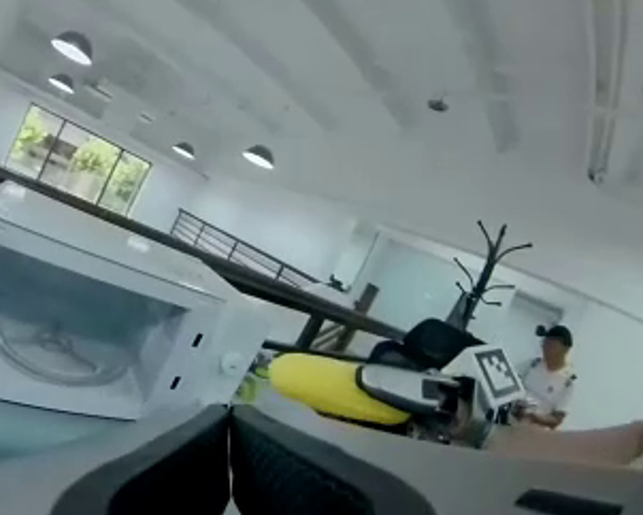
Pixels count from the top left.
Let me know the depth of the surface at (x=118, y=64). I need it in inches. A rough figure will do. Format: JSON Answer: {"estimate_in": 155}
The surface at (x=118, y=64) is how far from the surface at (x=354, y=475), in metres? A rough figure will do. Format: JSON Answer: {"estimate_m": 5.87}
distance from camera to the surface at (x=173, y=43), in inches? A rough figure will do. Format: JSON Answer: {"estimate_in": 142}
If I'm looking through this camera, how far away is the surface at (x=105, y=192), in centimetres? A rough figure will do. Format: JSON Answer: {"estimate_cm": 487}
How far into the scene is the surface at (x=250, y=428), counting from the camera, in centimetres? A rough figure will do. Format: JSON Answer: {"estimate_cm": 9}
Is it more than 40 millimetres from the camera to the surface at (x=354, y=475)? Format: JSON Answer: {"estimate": true}
